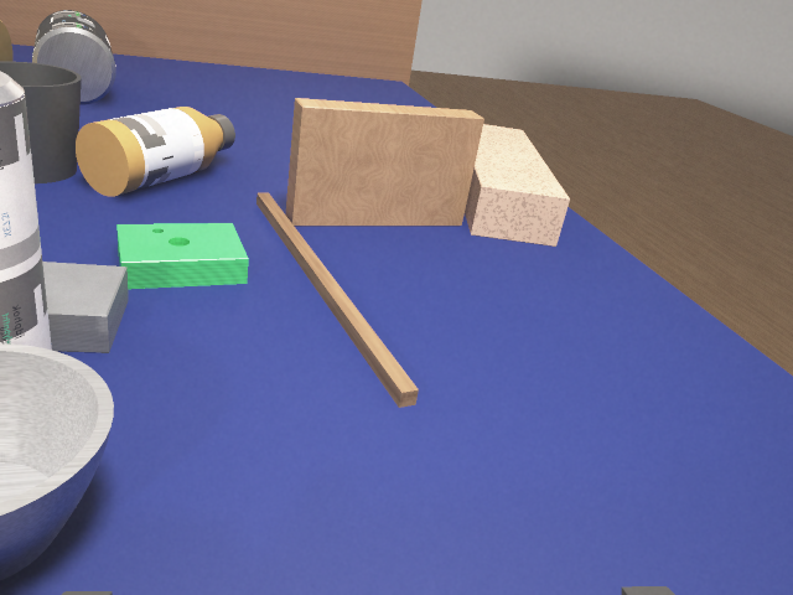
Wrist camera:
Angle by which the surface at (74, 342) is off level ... 90°
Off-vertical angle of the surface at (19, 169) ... 0°
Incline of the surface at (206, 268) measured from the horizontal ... 90°
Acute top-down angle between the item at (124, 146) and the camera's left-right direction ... 62°
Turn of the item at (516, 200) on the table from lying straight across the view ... 89°
